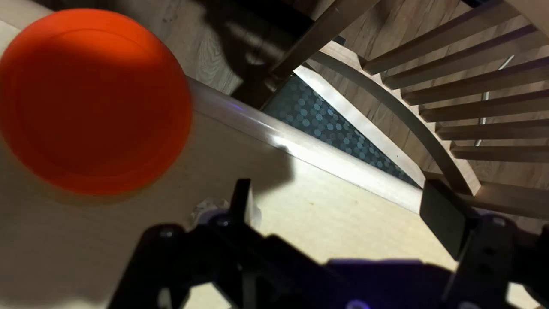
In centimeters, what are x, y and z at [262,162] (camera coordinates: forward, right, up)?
(30.9, -1.4, -0.7)

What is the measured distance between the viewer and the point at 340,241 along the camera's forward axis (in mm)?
334

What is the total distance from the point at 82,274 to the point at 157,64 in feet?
0.679

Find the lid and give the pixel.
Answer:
(94,103)

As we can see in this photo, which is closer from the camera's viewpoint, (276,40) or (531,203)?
(531,203)

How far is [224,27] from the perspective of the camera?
1.046 metres

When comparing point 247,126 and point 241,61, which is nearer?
point 247,126

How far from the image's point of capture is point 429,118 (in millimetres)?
551

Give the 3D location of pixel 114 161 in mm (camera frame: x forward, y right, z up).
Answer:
(282, -145, -5)

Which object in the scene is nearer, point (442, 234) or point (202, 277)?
point (202, 277)

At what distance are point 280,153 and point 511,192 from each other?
46.7cm

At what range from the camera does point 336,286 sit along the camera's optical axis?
7.5 centimetres

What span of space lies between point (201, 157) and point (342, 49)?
333 mm

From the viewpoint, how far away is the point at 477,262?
0.087 m

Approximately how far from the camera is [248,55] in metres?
1.071

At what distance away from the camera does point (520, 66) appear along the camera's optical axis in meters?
0.352

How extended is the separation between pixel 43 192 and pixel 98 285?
0.100m

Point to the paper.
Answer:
[202,209]

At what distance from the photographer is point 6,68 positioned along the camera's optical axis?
0.804ft
